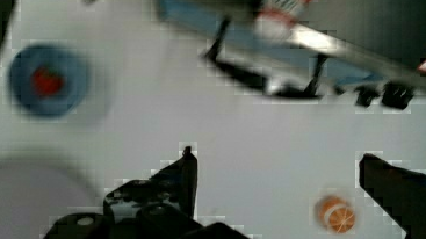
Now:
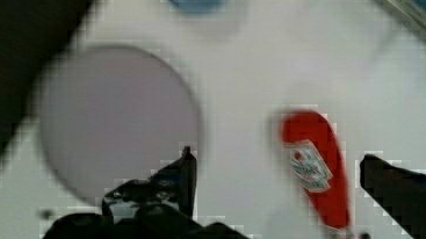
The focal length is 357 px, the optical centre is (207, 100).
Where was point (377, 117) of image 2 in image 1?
out of view
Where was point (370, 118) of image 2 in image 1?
out of view
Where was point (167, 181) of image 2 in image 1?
on the gripper
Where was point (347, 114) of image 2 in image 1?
out of view
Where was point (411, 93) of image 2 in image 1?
out of view
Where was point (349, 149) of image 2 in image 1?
out of view
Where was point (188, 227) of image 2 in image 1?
on the gripper
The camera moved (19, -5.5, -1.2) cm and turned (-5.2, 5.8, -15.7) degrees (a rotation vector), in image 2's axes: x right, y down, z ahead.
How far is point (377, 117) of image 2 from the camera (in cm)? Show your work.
Same point in image 1: out of view, so can't triangulate
Estimated depth ≈ 56.1 cm
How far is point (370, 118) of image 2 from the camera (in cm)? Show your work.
Same point in image 1: out of view, so can't triangulate
Estimated depth ≈ 56.1 cm
